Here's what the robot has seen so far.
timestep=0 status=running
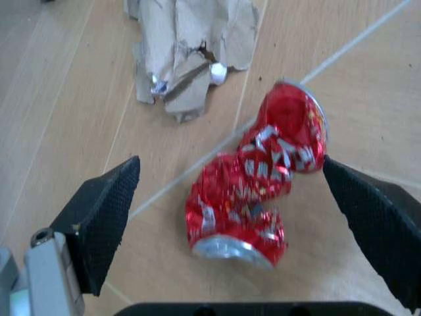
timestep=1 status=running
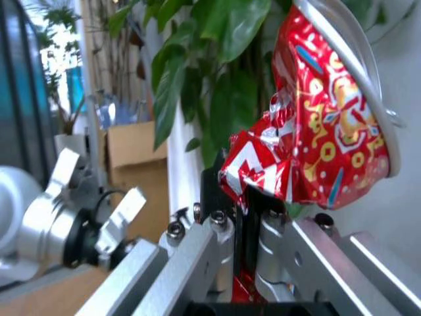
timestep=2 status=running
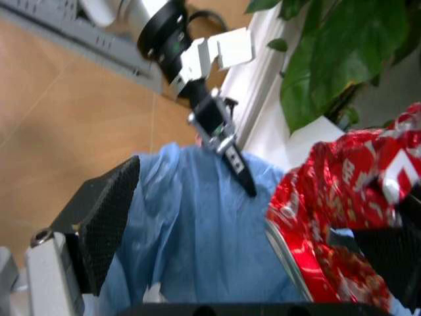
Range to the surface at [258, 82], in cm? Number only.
98.1
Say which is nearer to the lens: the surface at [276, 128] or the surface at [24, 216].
surface at [24, 216]
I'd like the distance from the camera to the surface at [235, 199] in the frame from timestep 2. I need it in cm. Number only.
28.3
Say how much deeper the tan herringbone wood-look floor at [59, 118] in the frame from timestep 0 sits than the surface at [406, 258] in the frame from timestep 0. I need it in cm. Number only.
24.4
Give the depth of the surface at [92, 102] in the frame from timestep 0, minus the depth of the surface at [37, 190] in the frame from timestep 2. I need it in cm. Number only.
-22.9
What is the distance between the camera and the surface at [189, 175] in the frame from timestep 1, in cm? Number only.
109.5
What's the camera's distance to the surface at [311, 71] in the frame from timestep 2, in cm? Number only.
55.1
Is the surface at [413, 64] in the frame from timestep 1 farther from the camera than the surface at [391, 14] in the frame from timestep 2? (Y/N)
Y
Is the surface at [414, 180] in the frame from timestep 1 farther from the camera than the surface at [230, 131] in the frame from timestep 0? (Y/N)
Y
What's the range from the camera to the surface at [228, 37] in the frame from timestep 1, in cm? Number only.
44.6
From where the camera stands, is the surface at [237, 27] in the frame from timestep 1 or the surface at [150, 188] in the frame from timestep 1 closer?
surface at [237, 27] in the frame from timestep 1
